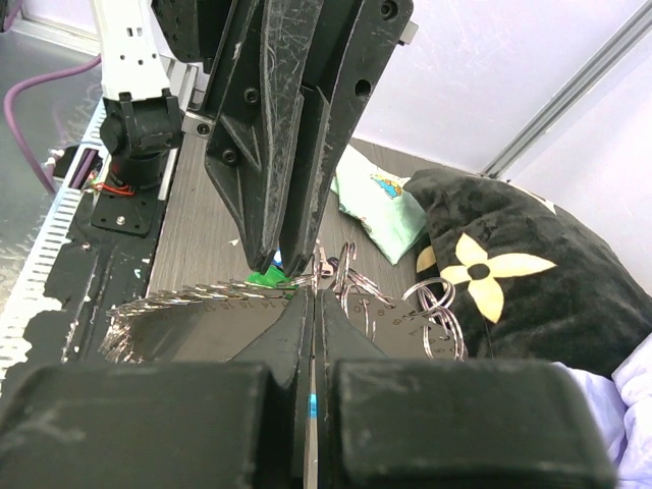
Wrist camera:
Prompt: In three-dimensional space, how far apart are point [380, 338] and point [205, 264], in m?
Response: around 0.416 m

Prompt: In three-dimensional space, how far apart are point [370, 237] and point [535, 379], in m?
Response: around 0.652 m

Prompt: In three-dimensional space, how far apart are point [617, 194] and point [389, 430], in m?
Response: around 0.865 m

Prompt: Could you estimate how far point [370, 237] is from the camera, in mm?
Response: around 682 mm

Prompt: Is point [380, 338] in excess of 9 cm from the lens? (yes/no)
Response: yes

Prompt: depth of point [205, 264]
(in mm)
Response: around 538 mm

